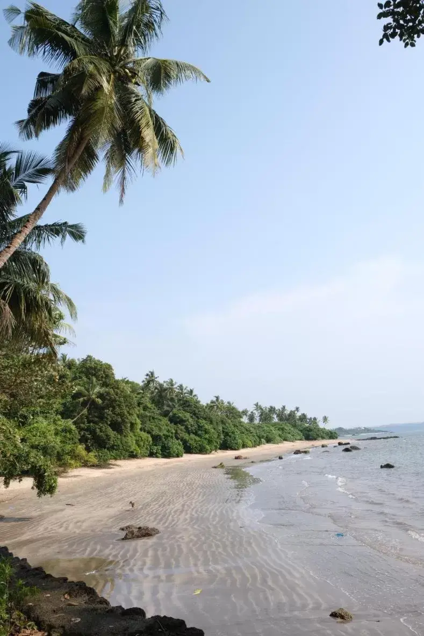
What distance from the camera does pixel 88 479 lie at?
30.0m

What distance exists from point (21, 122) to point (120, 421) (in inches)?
1249

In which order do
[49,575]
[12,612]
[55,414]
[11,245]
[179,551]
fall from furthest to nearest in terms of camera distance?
1. [55,414]
2. [179,551]
3. [11,245]
4. [49,575]
5. [12,612]

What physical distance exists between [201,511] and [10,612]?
12.8 meters

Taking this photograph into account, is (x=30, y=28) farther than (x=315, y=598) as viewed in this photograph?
Yes

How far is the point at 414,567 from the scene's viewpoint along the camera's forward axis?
377 inches

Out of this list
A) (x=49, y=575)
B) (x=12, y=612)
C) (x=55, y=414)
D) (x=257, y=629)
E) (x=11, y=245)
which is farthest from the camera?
(x=55, y=414)

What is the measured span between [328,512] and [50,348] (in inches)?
500

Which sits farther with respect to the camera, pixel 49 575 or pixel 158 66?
pixel 158 66

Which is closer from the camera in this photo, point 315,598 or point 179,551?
point 315,598

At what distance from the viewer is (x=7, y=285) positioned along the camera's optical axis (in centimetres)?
1048

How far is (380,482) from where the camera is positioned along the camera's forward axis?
27.3 m

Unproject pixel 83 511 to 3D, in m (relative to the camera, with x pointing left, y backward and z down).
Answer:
(5.33, -17.17, 8.00)

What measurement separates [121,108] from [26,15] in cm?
311

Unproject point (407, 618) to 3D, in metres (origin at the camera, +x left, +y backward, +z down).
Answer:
(-3.16, -6.74, 4.87)

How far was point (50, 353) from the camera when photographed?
12172 millimetres

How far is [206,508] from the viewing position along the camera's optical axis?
1762 cm

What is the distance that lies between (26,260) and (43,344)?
2.35 metres

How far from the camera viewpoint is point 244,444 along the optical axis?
78062 millimetres

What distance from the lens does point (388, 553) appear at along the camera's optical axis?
10.8m

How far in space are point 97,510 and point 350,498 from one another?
40.6 feet

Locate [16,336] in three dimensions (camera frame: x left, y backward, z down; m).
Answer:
(5.29, -11.28, 0.50)

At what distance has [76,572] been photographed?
9.05m
